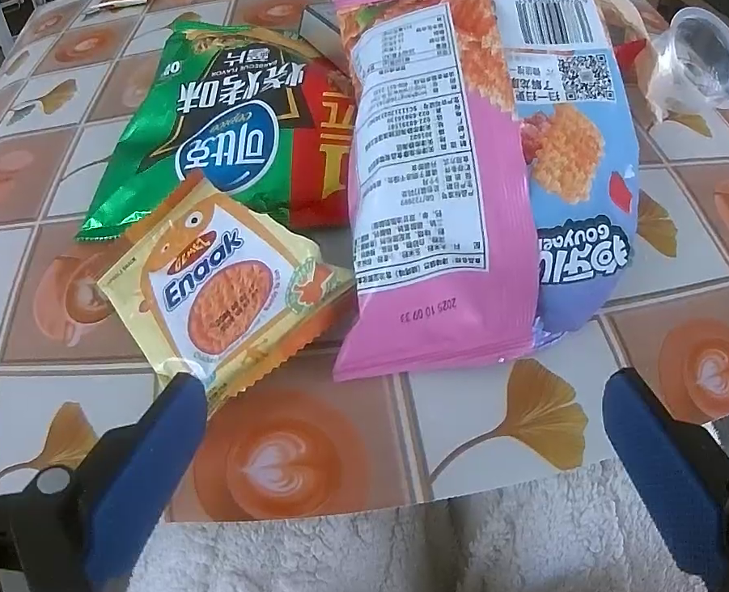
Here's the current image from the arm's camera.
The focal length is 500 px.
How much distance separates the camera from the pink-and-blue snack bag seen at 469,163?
about 172 mm
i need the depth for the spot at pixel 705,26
about 262 mm
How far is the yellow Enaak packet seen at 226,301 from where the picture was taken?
about 198 mm
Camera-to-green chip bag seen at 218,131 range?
about 240 mm
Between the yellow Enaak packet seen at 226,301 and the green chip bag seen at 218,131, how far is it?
about 98 mm
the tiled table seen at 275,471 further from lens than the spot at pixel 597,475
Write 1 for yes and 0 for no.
0
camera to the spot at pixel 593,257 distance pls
about 174 mm
